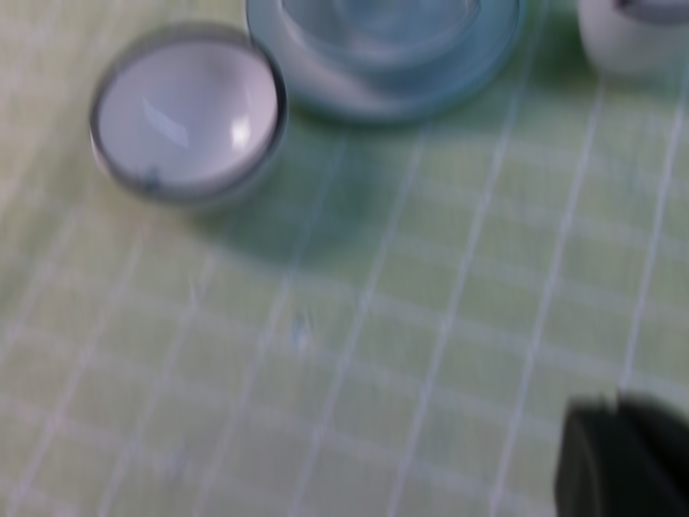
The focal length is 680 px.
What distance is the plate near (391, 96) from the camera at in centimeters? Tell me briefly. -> 42.2 centimetres, roughly.
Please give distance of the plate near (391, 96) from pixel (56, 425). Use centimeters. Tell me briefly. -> 27.3 centimetres or so.
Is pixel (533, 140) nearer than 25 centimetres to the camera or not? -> No
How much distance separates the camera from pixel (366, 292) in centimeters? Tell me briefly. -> Estimated at 39.2 centimetres.
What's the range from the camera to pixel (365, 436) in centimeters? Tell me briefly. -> Somewhere near 36.1 centimetres.
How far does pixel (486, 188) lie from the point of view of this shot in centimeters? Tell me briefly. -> About 40.9 centimetres.
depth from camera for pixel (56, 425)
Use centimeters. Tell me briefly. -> It's about 38.3 centimetres away.
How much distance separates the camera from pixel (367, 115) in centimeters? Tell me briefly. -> Its depth is about 41.7 centimetres.
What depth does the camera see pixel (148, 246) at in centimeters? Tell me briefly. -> Pixel (148, 246) sits about 42.0 centimetres away.
